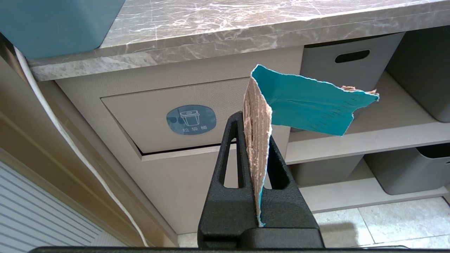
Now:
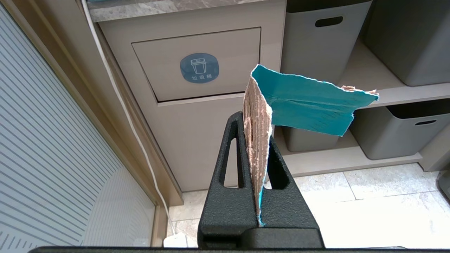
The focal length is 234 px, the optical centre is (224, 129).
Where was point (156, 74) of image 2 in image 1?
[137, 128]
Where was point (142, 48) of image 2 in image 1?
[115, 103]
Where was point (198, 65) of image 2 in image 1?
[189, 118]
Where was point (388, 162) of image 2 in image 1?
[409, 197]
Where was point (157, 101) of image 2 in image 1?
[141, 154]
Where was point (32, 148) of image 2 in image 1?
out of view
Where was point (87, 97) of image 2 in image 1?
[44, 168]
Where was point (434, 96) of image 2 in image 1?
out of view
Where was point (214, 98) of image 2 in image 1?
[211, 150]
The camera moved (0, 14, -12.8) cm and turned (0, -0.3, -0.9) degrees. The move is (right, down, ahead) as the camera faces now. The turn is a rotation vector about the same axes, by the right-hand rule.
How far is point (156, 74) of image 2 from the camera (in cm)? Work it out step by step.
In image 1: (137, 128)
Lens distortion: small
Without the rotation = (137, 128) rotated by (0, 0.3, 0.9) degrees = (138, 127)
Parallax in y = 127 - 74 = 53 px
Pixels from centre = 127 - 129 = -2 px
Depth = (focal length * move down - pixels from centre * move ahead) / parallax = (234 * 14 - (-2) * (-12.8)) / 53 = (3276 - 25.6) / 53 = 3250.4 / 53 = 61.3 cm
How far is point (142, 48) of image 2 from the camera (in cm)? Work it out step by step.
In image 1: (115, 103)
Lens distortion: small
Without the rotation = (115, 103) rotated by (0, 0.3, 0.9) degrees = (117, 101)
Parallax in y = 101 - 48 = 53 px
Pixels from centre = 101 - 129 = -28 px
Depth = (focal length * move down - pixels from centre * move ahead) / parallax = (234 * 14 - (-28) * (-12.8)) / 53 = (3276 - 358.4) / 53 = 2917.6 / 53 = 55.0 cm
